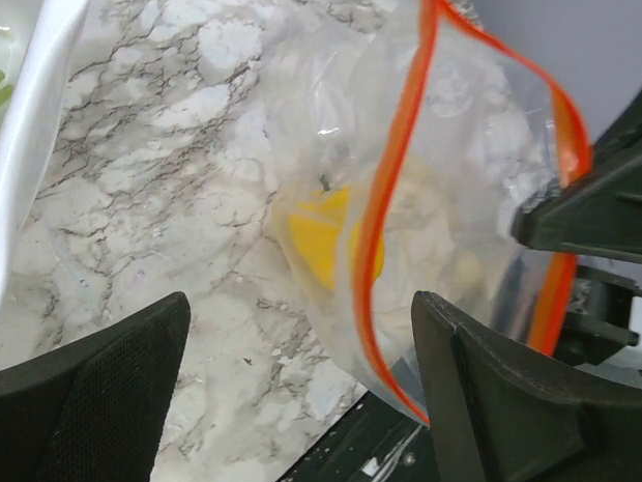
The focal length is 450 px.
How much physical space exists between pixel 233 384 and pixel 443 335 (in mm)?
268

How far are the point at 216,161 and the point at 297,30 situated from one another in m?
0.167

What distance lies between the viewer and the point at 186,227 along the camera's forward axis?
0.347 m

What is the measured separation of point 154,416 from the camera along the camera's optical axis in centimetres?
11.5

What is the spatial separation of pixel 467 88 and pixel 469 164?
2.8 cm

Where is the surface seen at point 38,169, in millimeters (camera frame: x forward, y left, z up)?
(190, 120, 30)

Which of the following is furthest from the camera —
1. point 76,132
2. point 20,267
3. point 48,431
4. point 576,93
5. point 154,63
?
point 576,93

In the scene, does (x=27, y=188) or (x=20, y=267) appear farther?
(x=20, y=267)

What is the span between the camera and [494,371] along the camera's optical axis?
0.081m

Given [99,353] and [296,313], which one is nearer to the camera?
[99,353]

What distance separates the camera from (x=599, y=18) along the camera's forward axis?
56.1 cm

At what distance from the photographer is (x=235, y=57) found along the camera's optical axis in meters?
0.395

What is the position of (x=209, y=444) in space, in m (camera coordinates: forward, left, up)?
(0.329, 0.082, -0.150)

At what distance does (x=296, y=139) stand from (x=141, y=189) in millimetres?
149

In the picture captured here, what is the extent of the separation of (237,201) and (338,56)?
19.9 cm

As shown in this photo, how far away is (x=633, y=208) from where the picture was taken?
6.45 inches

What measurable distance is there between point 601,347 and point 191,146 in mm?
387

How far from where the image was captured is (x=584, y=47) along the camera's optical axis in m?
0.587

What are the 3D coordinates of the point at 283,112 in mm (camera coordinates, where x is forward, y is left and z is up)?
(413, 35, 118)

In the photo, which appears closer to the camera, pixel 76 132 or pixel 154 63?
pixel 76 132

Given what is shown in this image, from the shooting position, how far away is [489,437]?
0.083 meters

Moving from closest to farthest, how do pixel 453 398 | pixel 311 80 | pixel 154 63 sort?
pixel 453 398, pixel 154 63, pixel 311 80

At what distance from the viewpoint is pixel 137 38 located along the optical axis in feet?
1.151
